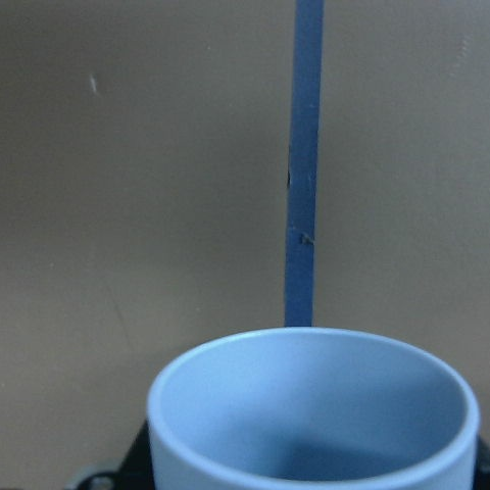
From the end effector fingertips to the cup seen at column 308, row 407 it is 0.023 meters.
